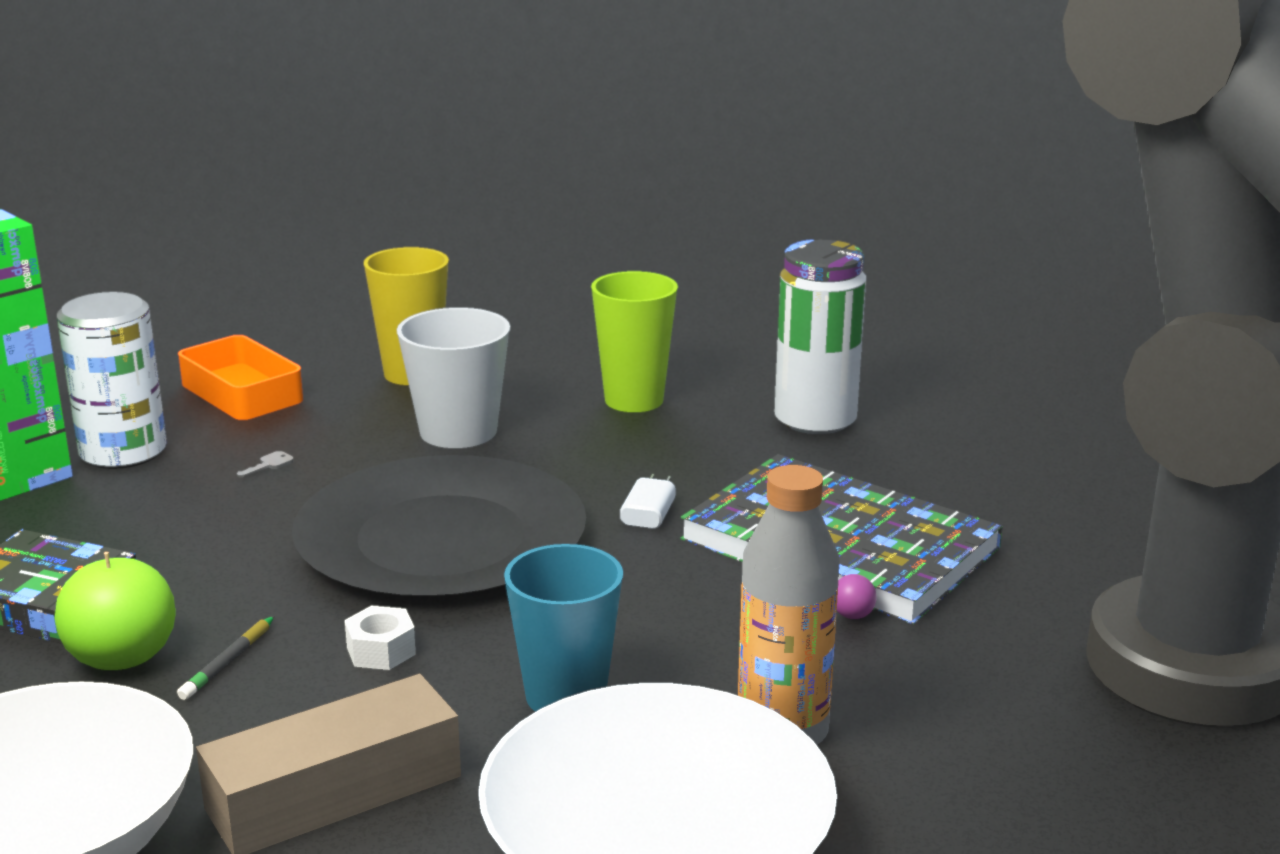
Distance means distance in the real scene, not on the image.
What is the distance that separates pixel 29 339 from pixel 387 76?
1.325 m

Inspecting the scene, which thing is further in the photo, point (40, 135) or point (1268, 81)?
point (40, 135)

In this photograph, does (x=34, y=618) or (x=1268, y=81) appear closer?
(x=1268, y=81)

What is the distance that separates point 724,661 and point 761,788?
14.2 cm

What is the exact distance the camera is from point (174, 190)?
6.225 feet

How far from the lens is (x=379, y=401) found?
53.64 inches

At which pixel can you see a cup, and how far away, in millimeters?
(634,337), 1309 millimeters

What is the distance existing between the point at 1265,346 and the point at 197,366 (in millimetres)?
858

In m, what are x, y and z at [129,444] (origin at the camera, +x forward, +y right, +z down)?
(1.239, -0.387, 0.013)

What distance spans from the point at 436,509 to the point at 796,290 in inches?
12.77

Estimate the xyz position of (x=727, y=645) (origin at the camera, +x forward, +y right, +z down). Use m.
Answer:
(1.028, 0.055, 0.138)

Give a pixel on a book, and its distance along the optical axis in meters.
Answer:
(864, 534), 1.122 meters

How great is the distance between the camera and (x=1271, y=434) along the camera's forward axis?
2.842 ft

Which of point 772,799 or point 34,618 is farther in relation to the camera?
point 34,618

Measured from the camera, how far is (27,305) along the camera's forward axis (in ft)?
3.826

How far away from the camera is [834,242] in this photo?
4.238 ft

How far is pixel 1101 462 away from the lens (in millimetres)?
1265

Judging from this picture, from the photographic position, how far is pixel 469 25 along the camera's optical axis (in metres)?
2.754

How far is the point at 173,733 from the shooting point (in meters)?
0.869
